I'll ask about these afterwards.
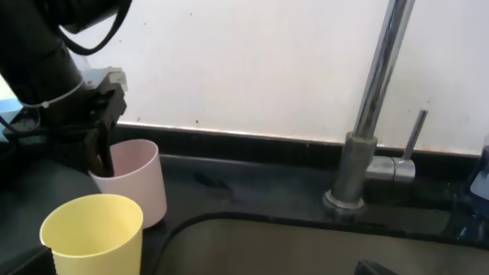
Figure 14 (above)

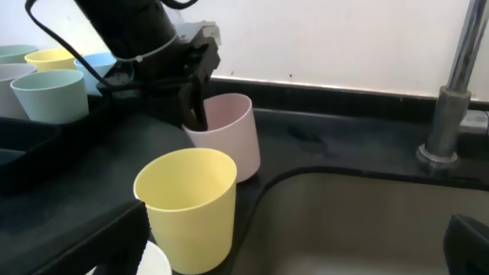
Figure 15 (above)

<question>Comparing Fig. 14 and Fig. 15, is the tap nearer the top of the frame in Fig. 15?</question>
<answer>Yes</answer>
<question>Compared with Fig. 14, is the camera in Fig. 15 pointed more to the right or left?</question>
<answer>Left</answer>
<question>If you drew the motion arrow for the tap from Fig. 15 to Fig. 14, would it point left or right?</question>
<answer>Left</answer>
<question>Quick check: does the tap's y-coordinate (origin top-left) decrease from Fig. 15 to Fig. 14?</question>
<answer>No</answer>
